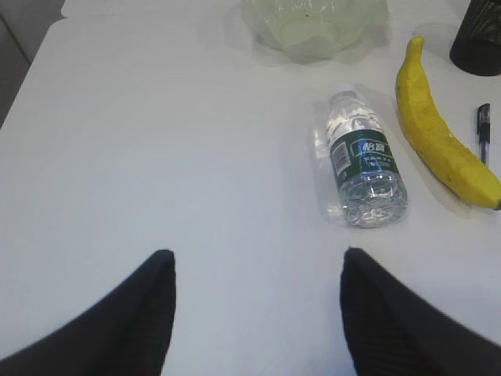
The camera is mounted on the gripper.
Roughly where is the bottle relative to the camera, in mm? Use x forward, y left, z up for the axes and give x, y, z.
(345, -109, -17)

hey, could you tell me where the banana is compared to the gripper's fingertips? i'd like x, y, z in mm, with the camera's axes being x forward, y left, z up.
(268, -197, 47)

